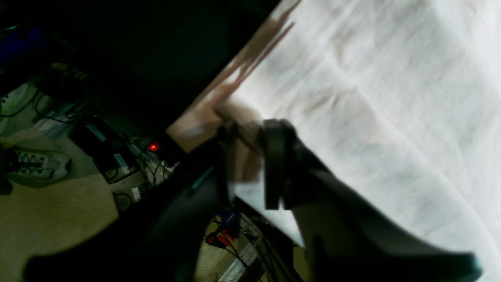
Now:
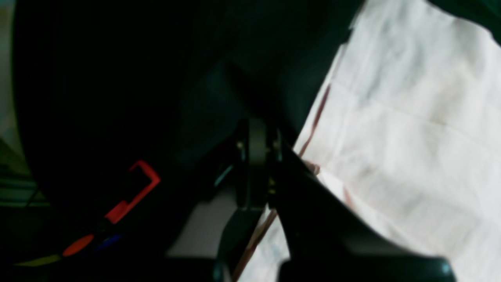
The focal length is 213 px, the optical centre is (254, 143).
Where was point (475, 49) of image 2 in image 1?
out of view
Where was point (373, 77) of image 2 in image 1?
out of view
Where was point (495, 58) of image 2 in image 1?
out of view
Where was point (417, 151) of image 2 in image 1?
[459, 17]
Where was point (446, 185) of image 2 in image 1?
[475, 63]
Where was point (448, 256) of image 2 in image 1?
[459, 135]
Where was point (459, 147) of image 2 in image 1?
[494, 32]
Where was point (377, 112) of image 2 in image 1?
out of view
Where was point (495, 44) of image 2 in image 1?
out of view
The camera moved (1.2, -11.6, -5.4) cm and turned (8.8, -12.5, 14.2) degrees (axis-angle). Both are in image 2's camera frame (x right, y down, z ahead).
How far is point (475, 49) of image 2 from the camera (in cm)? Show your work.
Same point in image 1: out of view, so can't triangulate
Depth ≈ 20.7 cm
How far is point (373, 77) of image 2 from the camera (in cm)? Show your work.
Same point in image 1: out of view, so can't triangulate
Depth ≈ 20.9 cm
